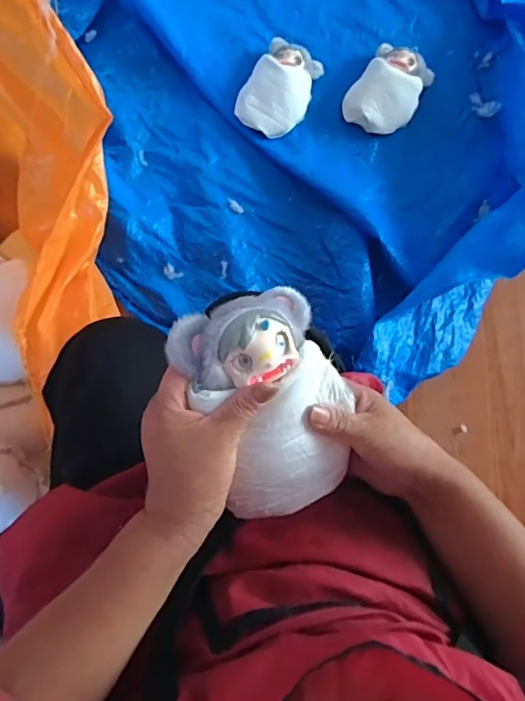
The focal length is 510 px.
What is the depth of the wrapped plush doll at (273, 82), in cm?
96.5
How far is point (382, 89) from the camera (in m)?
0.95
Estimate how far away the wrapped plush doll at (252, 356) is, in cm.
42.1
